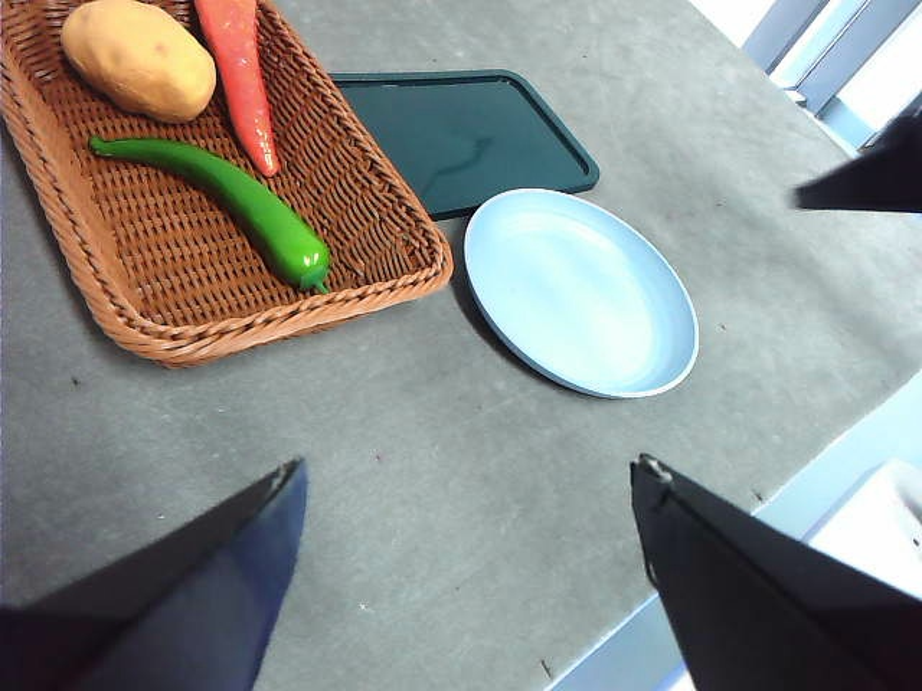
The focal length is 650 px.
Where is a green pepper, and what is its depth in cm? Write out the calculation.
Pixel: (218, 192)
Edges: (134, 138), (329, 269)
Apparent size = sqrt((329 - 134)^2 + (269 - 138)^2) = 235 px
Real size: about 14.2 cm
Depth = focal length * real size / apparent size = 650 * 14.2 / 235 = 39.3 cm
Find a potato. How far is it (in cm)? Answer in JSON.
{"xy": [137, 59], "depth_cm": 38.5}
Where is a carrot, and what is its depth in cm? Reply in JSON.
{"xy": [238, 79], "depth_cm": 43.1}
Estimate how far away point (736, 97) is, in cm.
88.7
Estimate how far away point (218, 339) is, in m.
0.300
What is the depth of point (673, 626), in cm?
11.4
